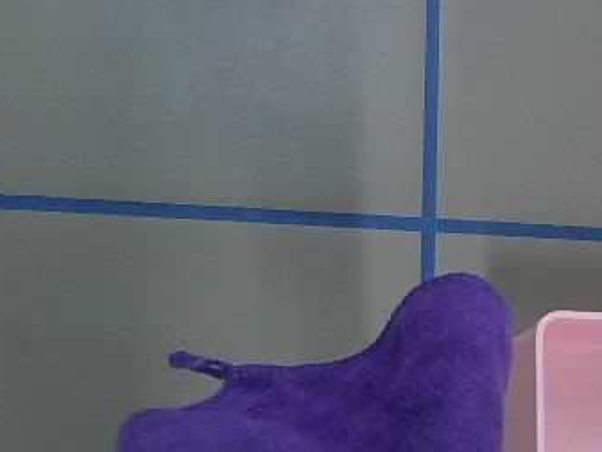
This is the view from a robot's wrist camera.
A string stretched from the point at (119, 113) to the point at (280, 332) would measure 185 mm.
The camera's distance to the point at (473, 440) comes out to 247 mm.
The point at (224, 147) appears at a camera distance of 573 mm.
Relative to the camera, the point at (552, 440) sits at a depth of 540 mm.
